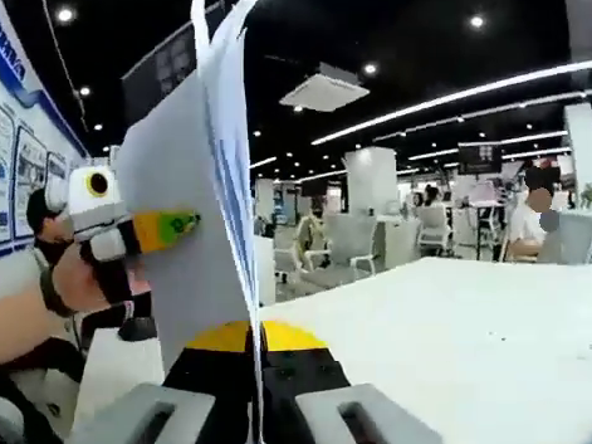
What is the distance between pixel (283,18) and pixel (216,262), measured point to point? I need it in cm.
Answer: It's about 278.4 centimetres.
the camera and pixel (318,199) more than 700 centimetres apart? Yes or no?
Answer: no
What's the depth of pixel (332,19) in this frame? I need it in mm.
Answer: Around 2124 millimetres.
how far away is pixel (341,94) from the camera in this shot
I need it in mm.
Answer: Somewhere near 3248 millimetres.
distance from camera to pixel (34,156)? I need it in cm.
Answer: 175.8 centimetres from the camera.
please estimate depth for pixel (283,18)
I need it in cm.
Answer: The depth is 207.6 centimetres.
